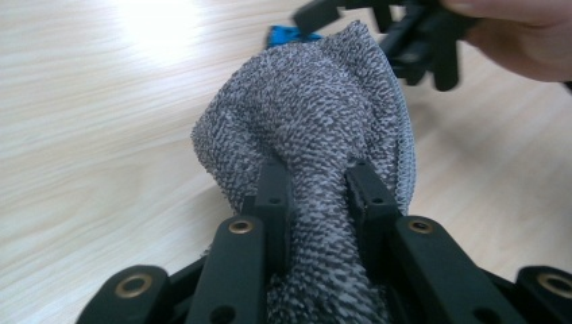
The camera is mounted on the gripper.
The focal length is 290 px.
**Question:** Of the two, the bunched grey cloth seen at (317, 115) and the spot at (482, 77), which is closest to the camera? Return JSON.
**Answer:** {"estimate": "bunched grey cloth seen at (317, 115)"}

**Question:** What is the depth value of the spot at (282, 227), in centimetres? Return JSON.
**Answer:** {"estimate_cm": 7.5}

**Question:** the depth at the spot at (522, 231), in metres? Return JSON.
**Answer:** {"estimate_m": 0.235}

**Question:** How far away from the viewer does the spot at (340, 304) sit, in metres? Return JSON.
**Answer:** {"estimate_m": 0.071}

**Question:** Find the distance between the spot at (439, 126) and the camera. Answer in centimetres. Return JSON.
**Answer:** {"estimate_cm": 28.1}

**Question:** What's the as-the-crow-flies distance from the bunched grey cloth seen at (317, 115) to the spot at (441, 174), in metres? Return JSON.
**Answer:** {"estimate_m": 0.193}

